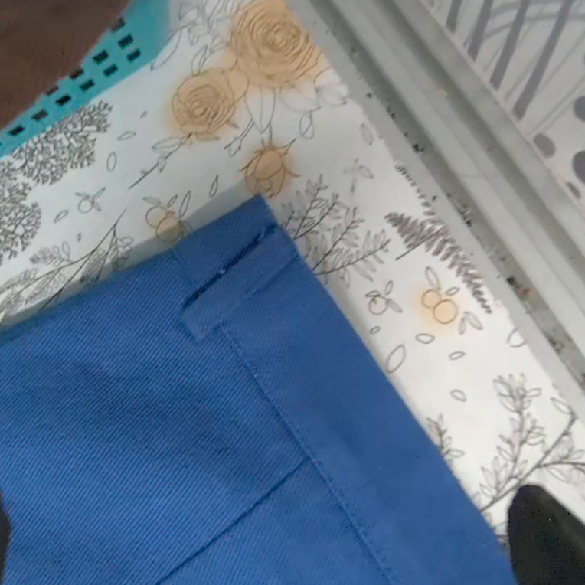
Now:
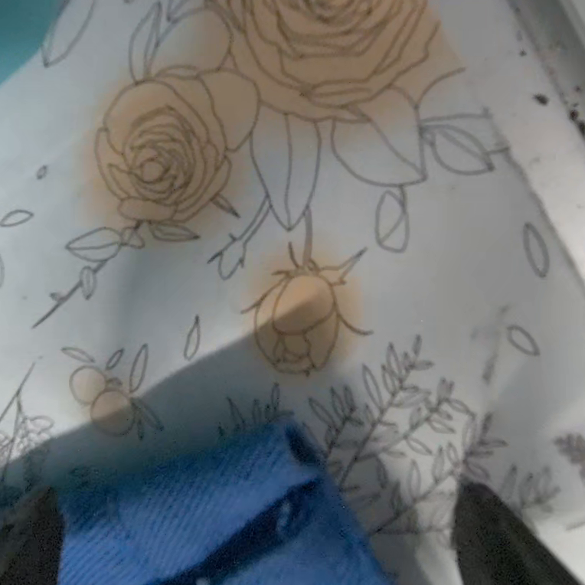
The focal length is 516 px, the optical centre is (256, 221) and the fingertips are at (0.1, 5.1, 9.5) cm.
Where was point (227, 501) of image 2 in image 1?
[234, 230]
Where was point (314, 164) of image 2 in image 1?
[272, 105]
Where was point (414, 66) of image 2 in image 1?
[312, 66]
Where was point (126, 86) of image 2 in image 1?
[188, 77]
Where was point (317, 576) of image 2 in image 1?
[278, 261]
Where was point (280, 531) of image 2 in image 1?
[260, 239]
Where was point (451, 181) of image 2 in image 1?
[330, 108]
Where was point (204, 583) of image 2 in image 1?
[221, 271]
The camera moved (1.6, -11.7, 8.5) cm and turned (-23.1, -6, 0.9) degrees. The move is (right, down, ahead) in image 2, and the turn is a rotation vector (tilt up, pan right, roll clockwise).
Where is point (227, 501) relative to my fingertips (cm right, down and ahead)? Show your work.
Same point in image 1: (234, 230)
Lens distortion: small
With the camera's turn undone = (234, 230) rotated by (23.1, 6, -0.9) degrees = (288, 11)
Disparity in y = 11 − 501 = -490 px
Pixels from centre = 11 − 221 = -210 px
Depth = (focal length × move down − pixels from centre × move ahead) ÷ disparity = (516 × (-11.7) − (-210) × 8.5) ÷ (-490) = (-6037.2 − (-1785)) ÷ (-490) = -4252.2 ÷ (-490) = 8.7 cm
Right of the camera ≈ -0.5 cm
Down from the camera ≈ 4.4 cm
From the fingertips = (right, down, depth) − fingertips = (-0.5, 4.4, 8.7) − (0.1, 5.1, 9.5) = (-0.6, -0.7, -0.8) cm
Between the fingers? yes
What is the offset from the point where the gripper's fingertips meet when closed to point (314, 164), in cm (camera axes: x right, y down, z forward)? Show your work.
Same point in image 1: (272, 105)
Lens distortion: small
With the camera's turn undone = (272, 105) rotated by (23.1, 6, -0.9) degrees = (332, -154)
Disparity in y = -154 − 164 = -318 px
Pixels from centre = -154 − 221 = -375 px
Depth = (focal length × move down − pixels from centre × move ahead) ÷ disparity = (516 × (-11.7) − (-375) × 8.5) ÷ (-318) = (-6037.2 − (-3187.5)) ÷ (-318) = -2849.7 ÷ (-318) = 9.0 cm
Right of the camera = (x − centre x) × depth ÷ focal length = (314 − 256) × 9.0 ÷ 516 = 1.0 cm
Down from the camera = (y − centre y) × depth ÷ focal length = (164 − 221) × 9.0 ÷ 516 = -1.0 cm
From the fingertips = (right, down, depth) − fingertips = (1.0, -1.0, 9.0) − (0.1, 5.1, 9.5) = (0.9, -6.1, -0.5) cm
Between the fingers? no
